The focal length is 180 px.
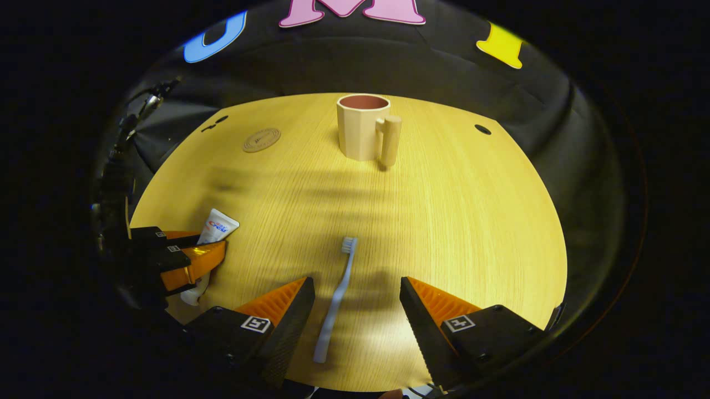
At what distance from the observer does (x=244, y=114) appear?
15.38 inches

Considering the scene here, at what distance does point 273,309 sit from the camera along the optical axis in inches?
3.39

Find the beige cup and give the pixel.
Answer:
(363, 127)

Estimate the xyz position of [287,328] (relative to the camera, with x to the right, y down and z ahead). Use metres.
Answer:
(-0.039, 0.080, 0.070)

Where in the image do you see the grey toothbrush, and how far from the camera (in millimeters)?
(336,299), 153 millimeters

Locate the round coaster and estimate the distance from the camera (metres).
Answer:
(260, 139), 0.304 metres

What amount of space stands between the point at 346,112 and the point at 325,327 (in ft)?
0.925

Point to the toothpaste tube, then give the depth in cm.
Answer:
[219, 225], 18.8 cm

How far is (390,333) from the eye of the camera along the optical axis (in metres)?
0.132

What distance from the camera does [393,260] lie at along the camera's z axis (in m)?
0.181

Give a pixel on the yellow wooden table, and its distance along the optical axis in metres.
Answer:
(455, 221), 0.207 metres

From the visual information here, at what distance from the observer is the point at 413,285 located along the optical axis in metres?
0.123

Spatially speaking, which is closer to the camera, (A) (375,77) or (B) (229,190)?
(B) (229,190)

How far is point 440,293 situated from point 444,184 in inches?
7.48

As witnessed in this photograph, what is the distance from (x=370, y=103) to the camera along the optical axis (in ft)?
0.767

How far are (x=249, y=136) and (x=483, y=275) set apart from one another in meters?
0.510

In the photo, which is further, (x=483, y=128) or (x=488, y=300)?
(x=483, y=128)

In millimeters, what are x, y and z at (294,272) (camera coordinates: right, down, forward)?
(-67, 84, 172)

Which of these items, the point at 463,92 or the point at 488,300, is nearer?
the point at 488,300

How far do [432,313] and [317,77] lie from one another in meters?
0.588

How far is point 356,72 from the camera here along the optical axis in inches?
13.78

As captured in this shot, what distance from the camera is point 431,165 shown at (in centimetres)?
26.4
